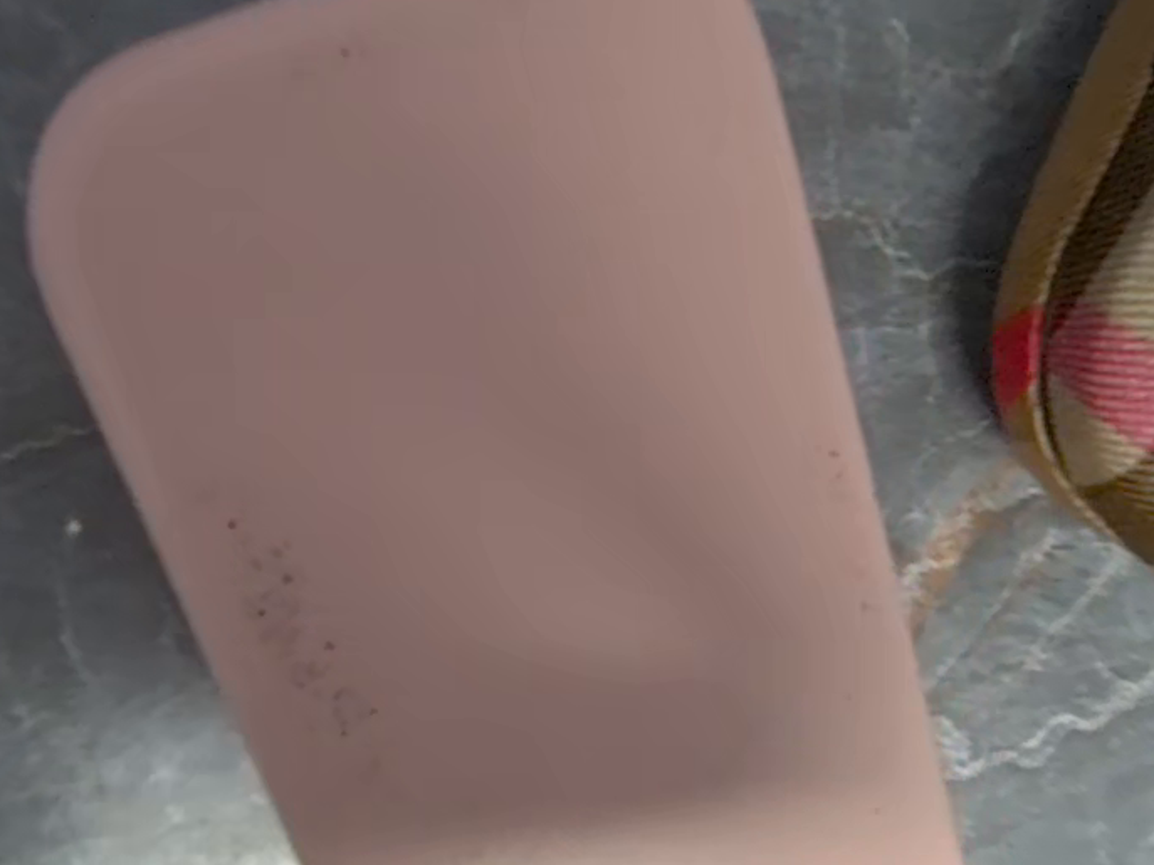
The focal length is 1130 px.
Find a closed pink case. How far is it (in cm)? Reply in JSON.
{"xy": [526, 684], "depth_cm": 10.6}
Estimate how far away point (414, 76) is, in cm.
9.4
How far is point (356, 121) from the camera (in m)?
0.093
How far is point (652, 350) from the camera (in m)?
0.105
